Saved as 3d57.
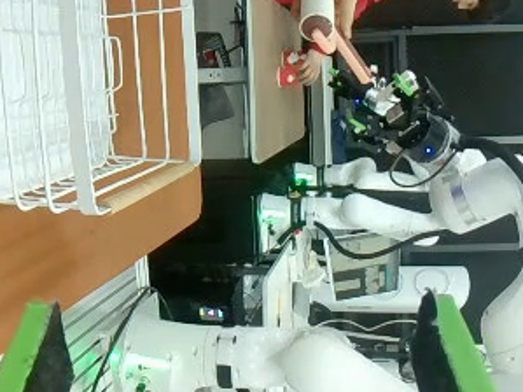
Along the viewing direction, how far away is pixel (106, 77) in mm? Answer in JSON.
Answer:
{"result_mm": 796}
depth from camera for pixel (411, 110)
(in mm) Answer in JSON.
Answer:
{"result_mm": 1035}
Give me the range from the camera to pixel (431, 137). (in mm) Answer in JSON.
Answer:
{"result_mm": 1011}
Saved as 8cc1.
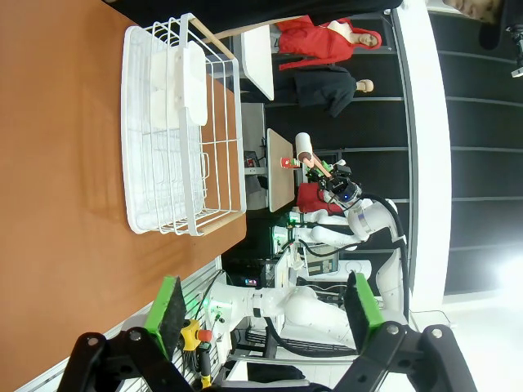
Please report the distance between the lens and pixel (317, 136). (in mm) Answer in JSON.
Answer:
{"result_mm": 3203}
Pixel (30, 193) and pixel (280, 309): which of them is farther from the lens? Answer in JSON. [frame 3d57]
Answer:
{"result": "pixel (280, 309)"}
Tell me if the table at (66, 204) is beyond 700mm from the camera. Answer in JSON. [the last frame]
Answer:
{"result": false}
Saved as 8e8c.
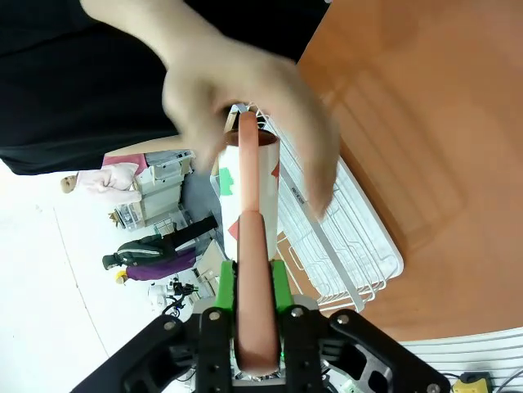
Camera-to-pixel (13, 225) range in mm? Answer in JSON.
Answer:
{"result_mm": 4642}
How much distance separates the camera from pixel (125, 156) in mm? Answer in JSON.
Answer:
{"result_mm": 2729}
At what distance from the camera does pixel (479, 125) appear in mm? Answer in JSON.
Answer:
{"result_mm": 298}
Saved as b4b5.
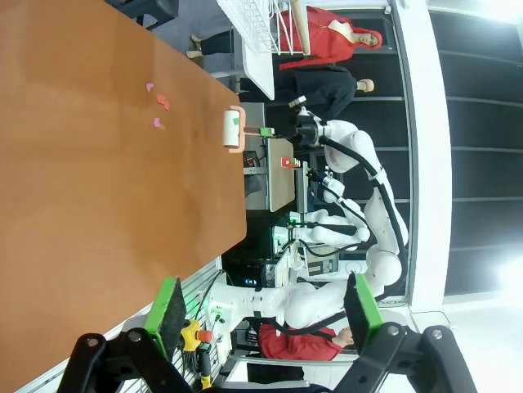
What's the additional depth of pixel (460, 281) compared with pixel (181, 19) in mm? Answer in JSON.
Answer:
{"result_mm": 887}
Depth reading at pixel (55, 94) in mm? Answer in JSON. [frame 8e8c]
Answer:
{"result_mm": 409}
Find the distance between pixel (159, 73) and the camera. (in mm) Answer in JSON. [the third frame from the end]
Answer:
{"result_mm": 559}
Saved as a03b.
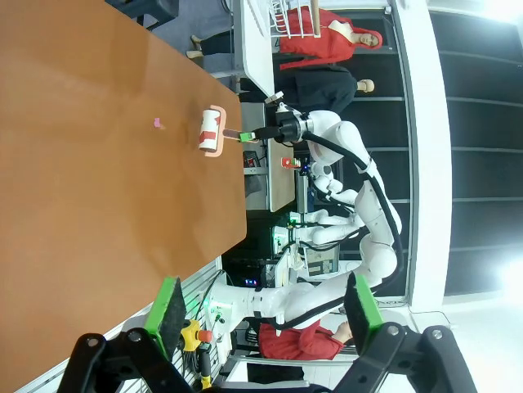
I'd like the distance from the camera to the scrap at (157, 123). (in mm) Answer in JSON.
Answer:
{"result_mm": 596}
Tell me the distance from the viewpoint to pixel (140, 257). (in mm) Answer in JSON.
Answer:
{"result_mm": 529}
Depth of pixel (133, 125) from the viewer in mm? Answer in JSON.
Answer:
{"result_mm": 519}
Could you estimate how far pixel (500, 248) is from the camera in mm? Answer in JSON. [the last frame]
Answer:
{"result_mm": 2825}
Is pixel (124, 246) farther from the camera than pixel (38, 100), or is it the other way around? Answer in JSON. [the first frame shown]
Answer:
{"result": "pixel (124, 246)"}
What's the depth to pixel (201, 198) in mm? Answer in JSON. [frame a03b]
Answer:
{"result_mm": 814}
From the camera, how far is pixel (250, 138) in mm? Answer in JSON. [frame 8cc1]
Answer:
{"result_mm": 2434}
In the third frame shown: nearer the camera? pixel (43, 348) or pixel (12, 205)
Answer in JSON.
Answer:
{"result": "pixel (43, 348)"}
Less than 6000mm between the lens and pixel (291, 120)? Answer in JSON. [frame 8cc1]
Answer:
{"result": true}
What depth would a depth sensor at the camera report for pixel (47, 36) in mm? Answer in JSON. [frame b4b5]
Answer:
{"result_mm": 295}
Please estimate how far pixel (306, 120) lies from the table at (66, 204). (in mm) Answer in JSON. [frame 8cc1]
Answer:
{"result_mm": 3082}
